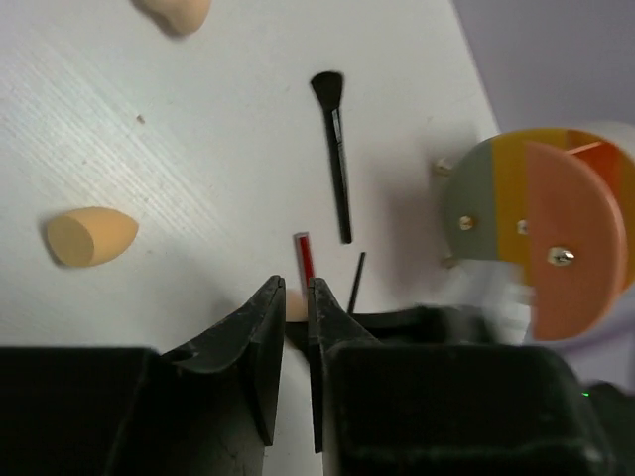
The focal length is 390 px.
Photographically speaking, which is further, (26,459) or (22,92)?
(22,92)

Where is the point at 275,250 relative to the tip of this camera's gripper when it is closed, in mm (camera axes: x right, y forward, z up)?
(-30, 246, 8)

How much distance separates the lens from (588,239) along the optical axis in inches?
14.04

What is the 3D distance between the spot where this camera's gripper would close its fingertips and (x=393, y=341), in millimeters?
127

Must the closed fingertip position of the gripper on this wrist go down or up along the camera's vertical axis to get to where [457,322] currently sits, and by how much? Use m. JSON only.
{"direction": "down", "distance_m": 0.023}

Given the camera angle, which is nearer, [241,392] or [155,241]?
[241,392]

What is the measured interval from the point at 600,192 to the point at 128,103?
15.86 inches

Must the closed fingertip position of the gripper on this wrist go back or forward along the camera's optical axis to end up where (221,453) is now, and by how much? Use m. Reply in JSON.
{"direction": "back", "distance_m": 0.084}

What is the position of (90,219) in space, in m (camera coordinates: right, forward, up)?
(-0.144, 0.253, 0.015)

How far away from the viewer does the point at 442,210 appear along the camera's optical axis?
0.579 metres

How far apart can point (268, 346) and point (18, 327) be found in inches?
9.58

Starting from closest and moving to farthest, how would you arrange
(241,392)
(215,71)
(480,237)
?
(241,392)
(215,71)
(480,237)

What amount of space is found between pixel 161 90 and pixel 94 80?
0.048 metres

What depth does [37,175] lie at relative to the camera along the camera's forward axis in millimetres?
260

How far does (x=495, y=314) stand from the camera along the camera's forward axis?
192mm

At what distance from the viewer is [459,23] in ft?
1.975

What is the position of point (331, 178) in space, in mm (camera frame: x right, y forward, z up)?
(25, 440, 71)

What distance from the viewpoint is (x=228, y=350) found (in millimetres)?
79

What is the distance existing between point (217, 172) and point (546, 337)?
0.383m

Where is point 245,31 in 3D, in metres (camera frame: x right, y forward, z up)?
(-0.059, 0.356, 0.194)

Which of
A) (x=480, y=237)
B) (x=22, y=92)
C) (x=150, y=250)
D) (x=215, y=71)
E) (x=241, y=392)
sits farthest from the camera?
(x=480, y=237)

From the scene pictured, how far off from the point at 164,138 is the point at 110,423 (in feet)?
1.038

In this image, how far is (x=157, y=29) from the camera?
30.5 centimetres

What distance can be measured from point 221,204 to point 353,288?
0.665ft

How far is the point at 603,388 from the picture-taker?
210 mm

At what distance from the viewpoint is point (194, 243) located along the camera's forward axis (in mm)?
337

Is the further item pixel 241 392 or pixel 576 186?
pixel 576 186
